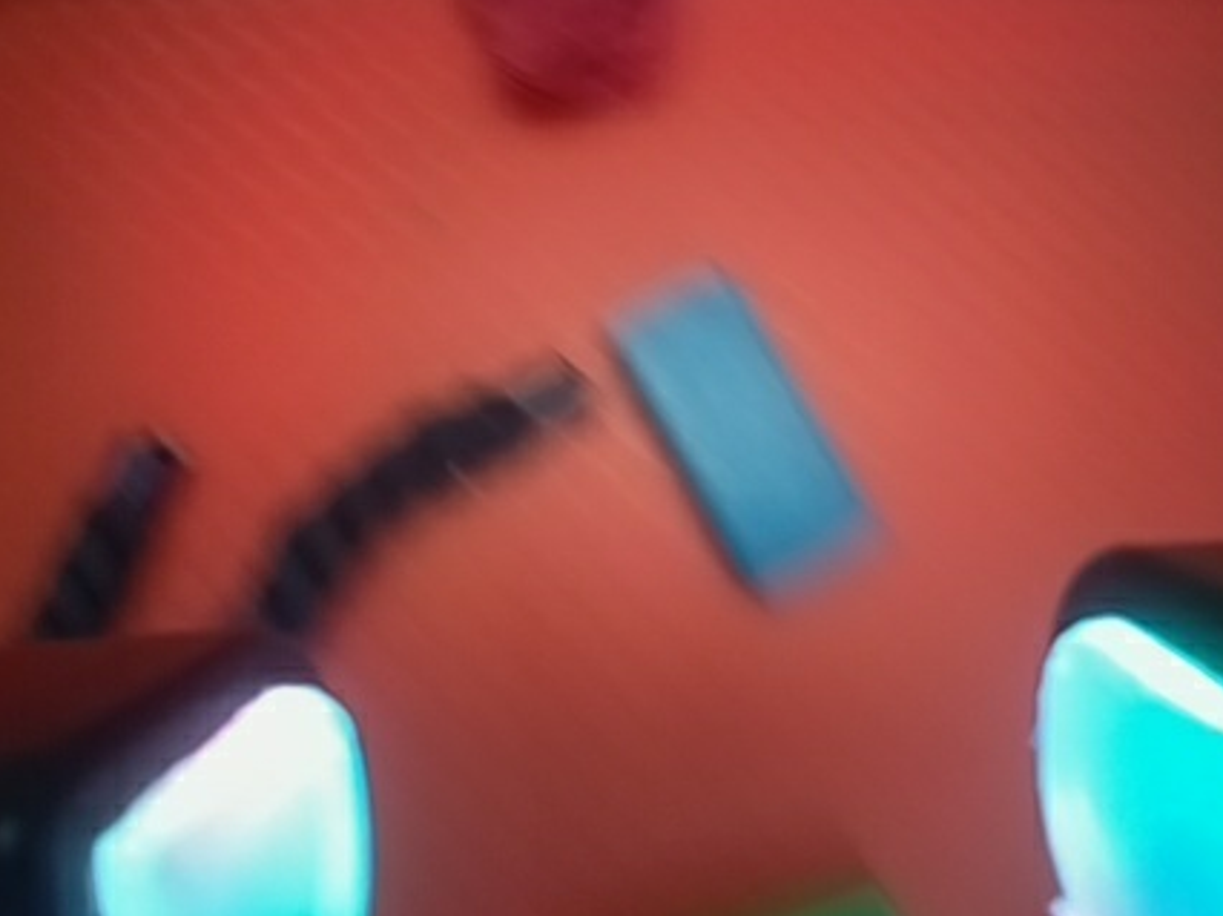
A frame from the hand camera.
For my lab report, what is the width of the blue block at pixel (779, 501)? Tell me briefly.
Around 29 millimetres across.
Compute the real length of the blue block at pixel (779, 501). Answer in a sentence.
My estimate is 66 millimetres.
